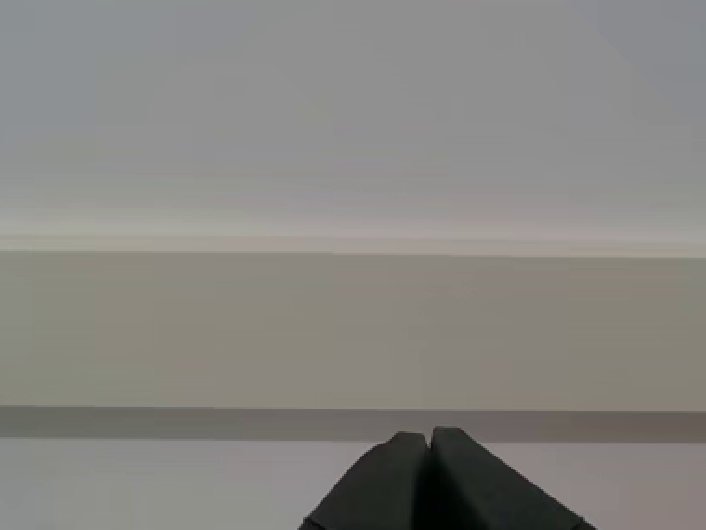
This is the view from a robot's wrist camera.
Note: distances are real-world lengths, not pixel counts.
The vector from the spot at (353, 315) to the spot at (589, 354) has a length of 16 cm.
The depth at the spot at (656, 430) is 52 cm.
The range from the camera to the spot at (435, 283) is 47 cm.
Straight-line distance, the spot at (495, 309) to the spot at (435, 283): 4 cm.
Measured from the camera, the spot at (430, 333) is 48 cm away.
